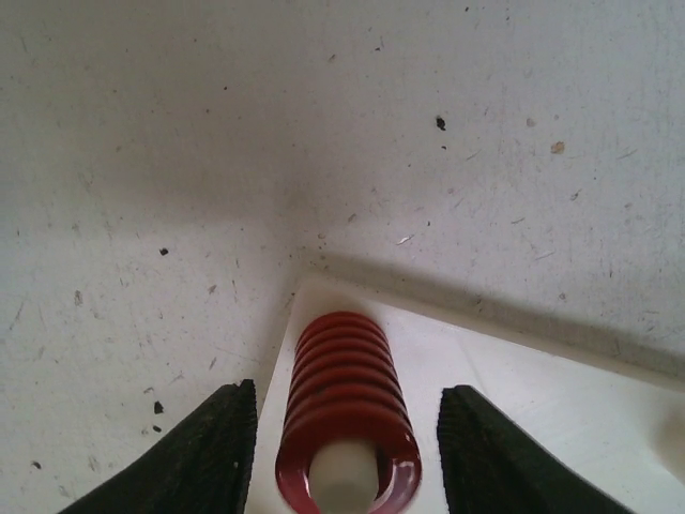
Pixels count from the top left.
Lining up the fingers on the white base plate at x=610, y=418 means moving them 8.9 centimeters to the right and 3.8 centimeters down.
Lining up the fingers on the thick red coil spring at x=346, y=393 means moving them 0.1 centimeters to the left and 1.0 centimeters up.
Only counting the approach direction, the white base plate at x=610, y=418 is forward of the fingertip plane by 3.4 centimeters.
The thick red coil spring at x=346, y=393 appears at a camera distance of 8.6 centimeters.
